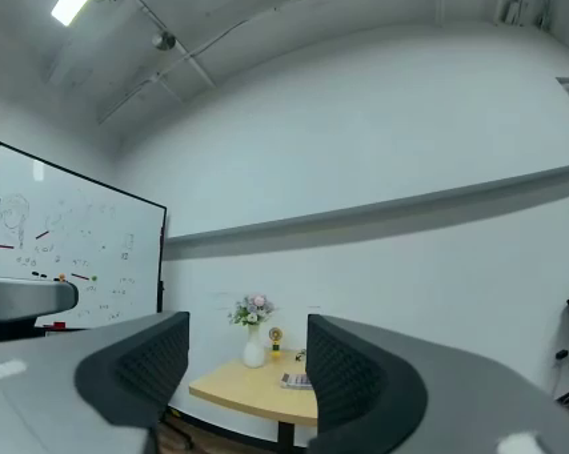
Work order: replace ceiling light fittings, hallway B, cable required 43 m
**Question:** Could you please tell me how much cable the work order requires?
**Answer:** The work order requires 43 m of cable.

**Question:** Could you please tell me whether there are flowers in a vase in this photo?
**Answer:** Yes, there are.

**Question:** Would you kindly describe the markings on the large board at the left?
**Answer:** It has dark handwritten scribbles and sketches scattered across its white surface.

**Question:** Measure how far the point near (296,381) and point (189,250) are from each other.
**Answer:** 1.15 m

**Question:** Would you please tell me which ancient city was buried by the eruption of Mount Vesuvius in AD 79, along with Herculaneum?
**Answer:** Pompeii

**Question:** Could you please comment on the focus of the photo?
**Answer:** The image is somewhat soft, so small details are hard to make out.

